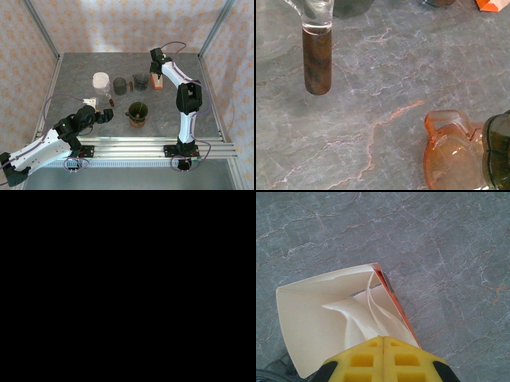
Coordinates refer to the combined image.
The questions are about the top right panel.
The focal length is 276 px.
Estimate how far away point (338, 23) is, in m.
0.305
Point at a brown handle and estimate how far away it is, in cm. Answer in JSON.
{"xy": [317, 61], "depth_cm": 20.4}
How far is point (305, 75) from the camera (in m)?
0.217
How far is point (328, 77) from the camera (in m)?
0.222
